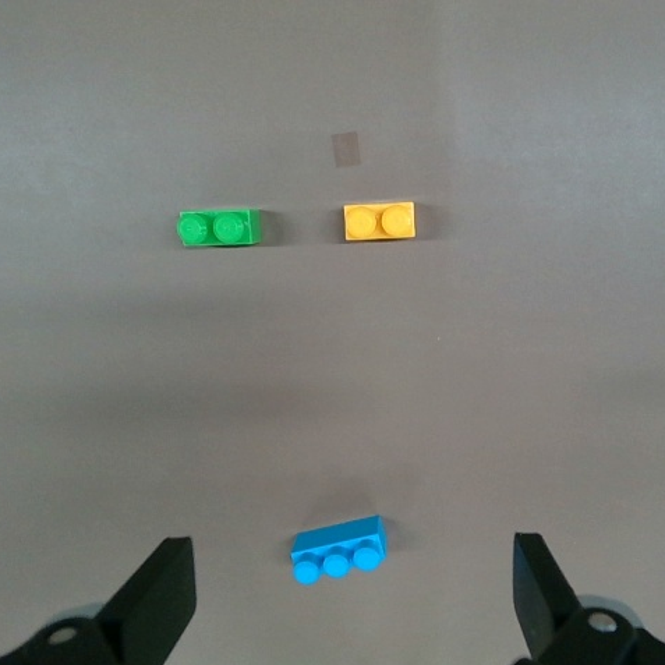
Input: Which side of the green plastic brick near (220, 226) do I nudge, left or right, so it ends up closer to the middle of the image? Answer in JSON.
Output: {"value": "left"}
Input: Which direction of camera yaw, left or right, would bring the green plastic brick near (220, 226) closer to the middle of the image? Answer in JSON.
Output: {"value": "left"}
